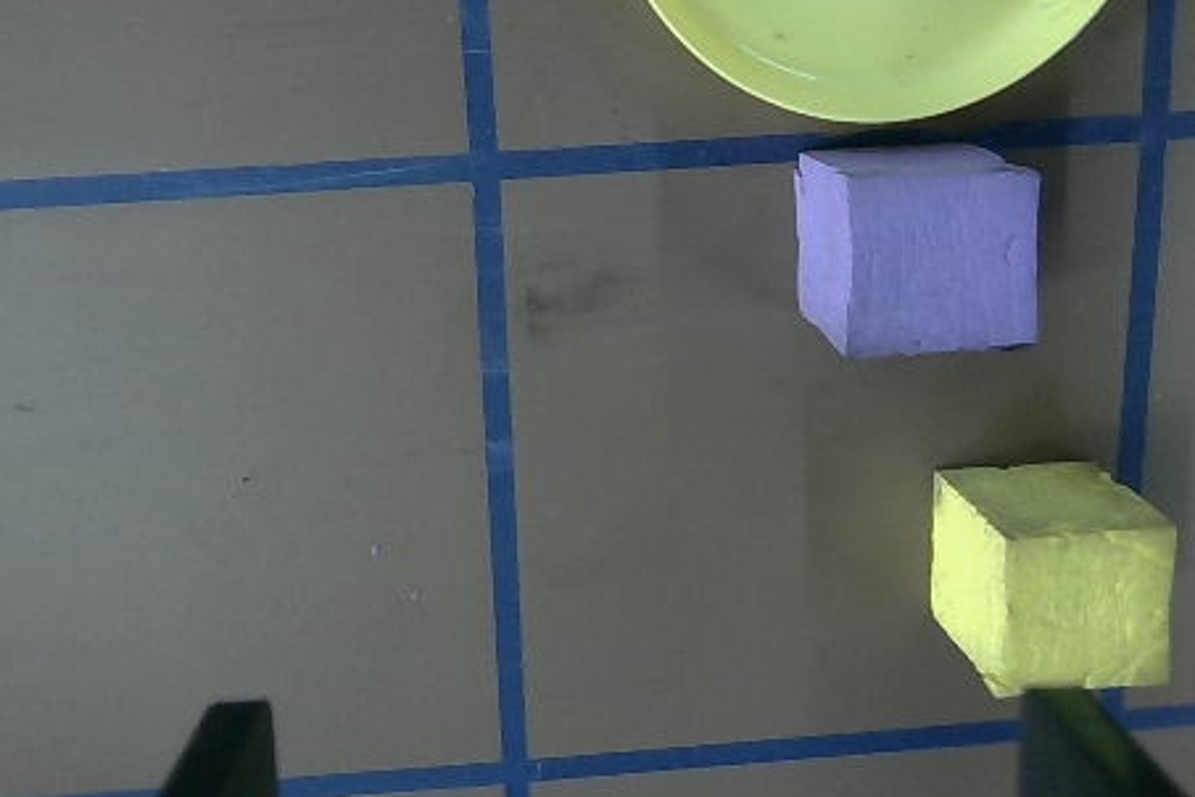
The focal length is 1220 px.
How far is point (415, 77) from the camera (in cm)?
41.6
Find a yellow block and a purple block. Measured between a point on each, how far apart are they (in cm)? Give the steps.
Yellow block: at (1053, 558), depth ≈ 40.7 cm
Purple block: at (919, 238), depth ≈ 37.9 cm
Offset in the image plane ≈ 11.8 cm
Depth offset = 40.7 - 37.9 = 2.8 cm
Distance = sqrt(offset in the image plane^2 + depth offset^2) = sqrt(11.8^2 + 2.8^2) = 12.1 cm
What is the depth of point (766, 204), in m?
0.43
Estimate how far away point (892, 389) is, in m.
0.45
